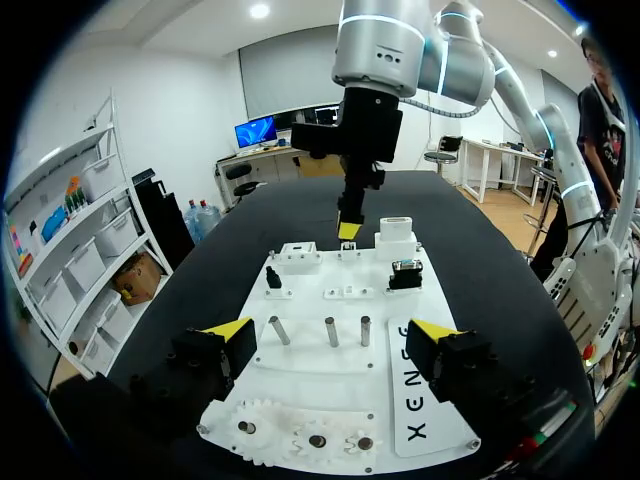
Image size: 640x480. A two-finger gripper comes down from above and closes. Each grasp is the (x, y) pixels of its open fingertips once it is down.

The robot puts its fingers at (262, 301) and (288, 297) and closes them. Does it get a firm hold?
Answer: No

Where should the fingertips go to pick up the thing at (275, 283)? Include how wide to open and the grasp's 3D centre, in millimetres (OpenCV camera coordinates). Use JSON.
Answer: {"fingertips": [[264, 287], [288, 284]], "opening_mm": 33, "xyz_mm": [-68, 53, 260]}

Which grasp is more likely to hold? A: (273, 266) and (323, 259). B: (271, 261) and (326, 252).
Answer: B

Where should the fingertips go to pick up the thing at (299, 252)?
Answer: [[275, 259], [323, 255]]

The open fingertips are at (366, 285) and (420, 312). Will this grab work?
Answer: No

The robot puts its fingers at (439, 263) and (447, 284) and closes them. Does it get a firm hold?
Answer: No

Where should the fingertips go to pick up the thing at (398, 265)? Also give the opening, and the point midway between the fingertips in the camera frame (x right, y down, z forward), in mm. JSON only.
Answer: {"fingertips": [[384, 289], [425, 276]], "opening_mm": 57, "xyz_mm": [90, 46, 236]}

